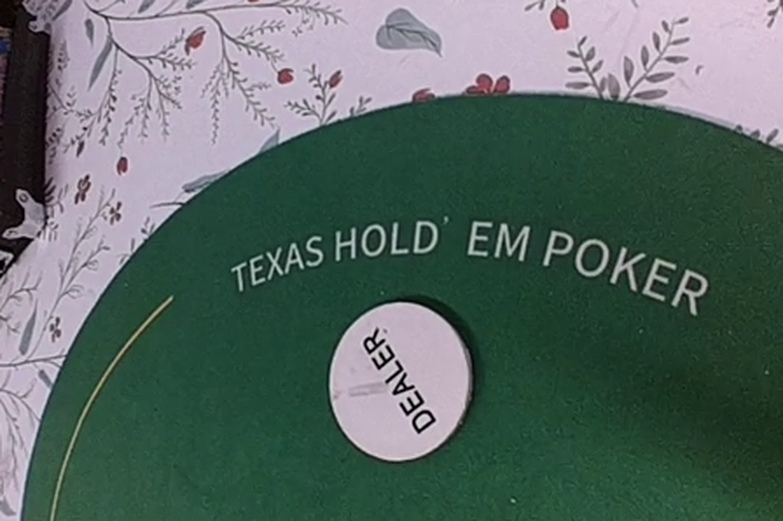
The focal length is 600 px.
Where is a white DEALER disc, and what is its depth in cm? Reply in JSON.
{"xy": [399, 378], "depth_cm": 17.5}
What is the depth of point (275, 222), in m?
0.21
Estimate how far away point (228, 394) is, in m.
0.21
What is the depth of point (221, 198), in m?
0.23
